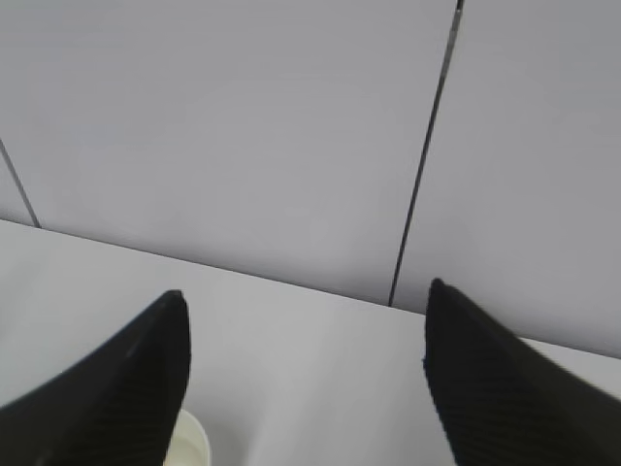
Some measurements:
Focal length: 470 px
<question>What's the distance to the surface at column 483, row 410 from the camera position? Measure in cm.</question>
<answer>9.1 cm.</answer>
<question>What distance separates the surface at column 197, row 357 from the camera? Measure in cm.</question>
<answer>42.3 cm.</answer>
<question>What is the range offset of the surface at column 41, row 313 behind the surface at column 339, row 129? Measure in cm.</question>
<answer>9.4 cm.</answer>
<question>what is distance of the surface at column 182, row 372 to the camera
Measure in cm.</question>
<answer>11.2 cm.</answer>
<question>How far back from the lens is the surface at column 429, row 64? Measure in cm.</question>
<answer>31.0 cm.</answer>
